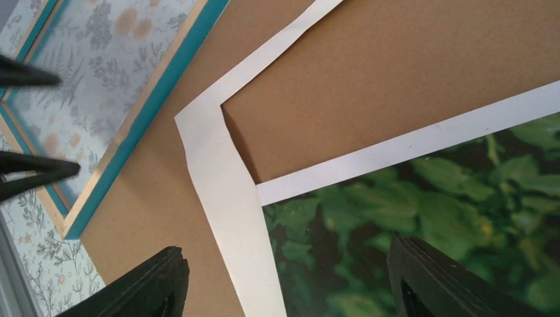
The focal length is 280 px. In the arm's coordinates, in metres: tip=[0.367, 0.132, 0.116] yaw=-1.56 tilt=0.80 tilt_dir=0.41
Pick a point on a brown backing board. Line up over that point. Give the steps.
Brown backing board: at (399, 64)
Spot straight below the gripper: (347, 252)
Error right in the image ≈ 0.046 m
Error up in the image ≈ 0.126 m
Image right, in the arm's axes = (cos(yaw), sin(yaw)) = (cos(-1.56), sin(-1.56)) = (0.011, -1.000)
Image up, in the arm's axes = (-sin(yaw), cos(yaw)) = (1.000, 0.011)
Move = error right × image right + error up × image up = 0.046 × (0.011, -1.000) + 0.126 × (1.000, 0.011) = (0.127, -0.045) m
New position = tip + move = (0.367, 0.132) + (0.127, -0.045) = (0.494, 0.087) m
Distance to move = √(0.127² + (-0.045)²) = 0.135 m
Already lined up (within 0.02 m)? 0.135 ≥ 0.02, so no
